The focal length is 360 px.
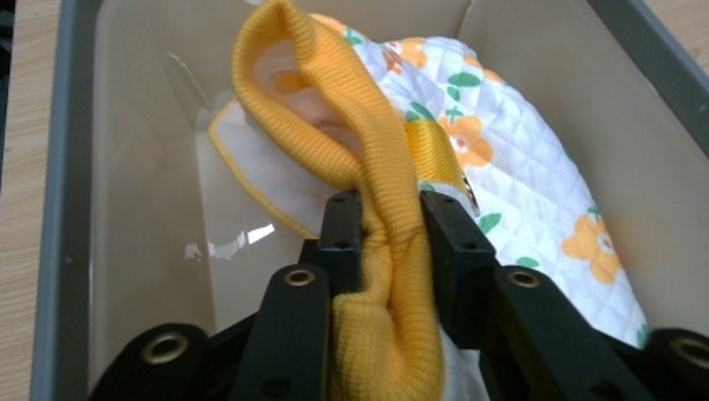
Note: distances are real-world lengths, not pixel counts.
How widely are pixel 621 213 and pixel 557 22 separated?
85 millimetres

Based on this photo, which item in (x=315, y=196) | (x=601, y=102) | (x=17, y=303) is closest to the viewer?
(x=315, y=196)

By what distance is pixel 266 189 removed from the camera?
0.128 m

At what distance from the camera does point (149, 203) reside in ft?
0.450

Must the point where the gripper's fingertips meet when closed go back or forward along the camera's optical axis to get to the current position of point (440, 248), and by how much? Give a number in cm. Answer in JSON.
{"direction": "back", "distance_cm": 3.0}

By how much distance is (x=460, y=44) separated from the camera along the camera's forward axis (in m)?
0.182

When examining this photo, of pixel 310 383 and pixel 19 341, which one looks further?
pixel 19 341

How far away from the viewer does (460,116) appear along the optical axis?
161mm

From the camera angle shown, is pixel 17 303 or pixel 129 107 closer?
pixel 129 107

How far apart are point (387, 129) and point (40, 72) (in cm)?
24.5

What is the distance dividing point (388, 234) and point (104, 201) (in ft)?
0.284

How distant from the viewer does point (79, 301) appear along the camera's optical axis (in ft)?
0.296

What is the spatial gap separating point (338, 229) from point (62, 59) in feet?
0.349

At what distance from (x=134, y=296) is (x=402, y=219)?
0.285 ft

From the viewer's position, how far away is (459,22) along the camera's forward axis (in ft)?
0.673

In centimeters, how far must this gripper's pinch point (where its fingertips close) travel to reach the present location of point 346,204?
2.2

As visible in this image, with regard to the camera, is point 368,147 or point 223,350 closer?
point 223,350

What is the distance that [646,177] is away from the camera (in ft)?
0.434

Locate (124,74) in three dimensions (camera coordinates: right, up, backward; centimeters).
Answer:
(-9.0, 5.0, -14.1)

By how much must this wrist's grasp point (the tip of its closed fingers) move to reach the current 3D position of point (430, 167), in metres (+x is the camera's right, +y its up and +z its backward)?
(0.015, 0.018, -0.002)

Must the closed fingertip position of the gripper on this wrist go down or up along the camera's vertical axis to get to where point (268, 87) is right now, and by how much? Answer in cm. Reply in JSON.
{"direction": "up", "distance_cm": 4.2}

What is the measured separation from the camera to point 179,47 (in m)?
0.175

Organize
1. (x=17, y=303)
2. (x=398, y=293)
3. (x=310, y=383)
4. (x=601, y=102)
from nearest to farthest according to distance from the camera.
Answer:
(x=310, y=383)
(x=398, y=293)
(x=601, y=102)
(x=17, y=303)

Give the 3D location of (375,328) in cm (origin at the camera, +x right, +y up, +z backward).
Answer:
(0.4, -2.6, -7.4)

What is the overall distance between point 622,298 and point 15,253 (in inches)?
10.47

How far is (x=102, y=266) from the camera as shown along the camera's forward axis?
0.334 ft

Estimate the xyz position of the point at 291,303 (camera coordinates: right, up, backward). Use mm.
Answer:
(-11, -18, -64)
